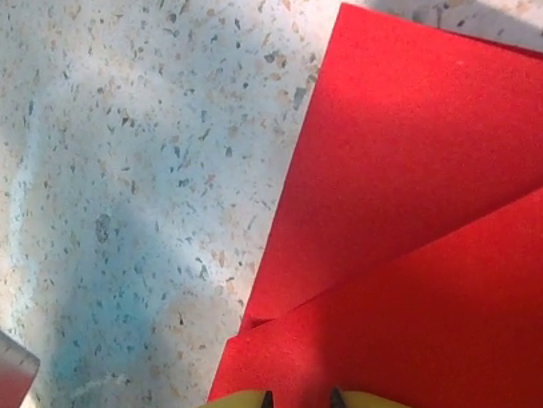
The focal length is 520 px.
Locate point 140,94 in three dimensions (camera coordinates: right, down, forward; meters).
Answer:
(-0.035, -0.029, 0.142)

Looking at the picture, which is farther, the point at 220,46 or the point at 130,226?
the point at 130,226

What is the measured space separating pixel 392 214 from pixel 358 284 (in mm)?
13

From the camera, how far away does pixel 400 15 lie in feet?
0.290

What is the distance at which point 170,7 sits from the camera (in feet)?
0.438

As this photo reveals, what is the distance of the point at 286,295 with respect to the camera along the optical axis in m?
0.104

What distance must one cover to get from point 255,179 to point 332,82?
28 millimetres

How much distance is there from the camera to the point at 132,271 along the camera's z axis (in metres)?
0.145

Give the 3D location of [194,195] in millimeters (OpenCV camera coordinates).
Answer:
(-18, -2, 126)

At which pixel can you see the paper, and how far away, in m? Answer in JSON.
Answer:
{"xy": [467, 272], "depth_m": 0.075}

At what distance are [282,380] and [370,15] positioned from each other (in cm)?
6.9

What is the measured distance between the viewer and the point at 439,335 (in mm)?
77

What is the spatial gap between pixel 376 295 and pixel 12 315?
16.7 cm

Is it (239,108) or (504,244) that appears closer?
(504,244)

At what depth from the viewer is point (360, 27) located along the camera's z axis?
0.090 metres

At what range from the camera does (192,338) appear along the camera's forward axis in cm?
12.7

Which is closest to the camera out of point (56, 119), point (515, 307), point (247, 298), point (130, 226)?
point (515, 307)

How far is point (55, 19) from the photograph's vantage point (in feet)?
0.579
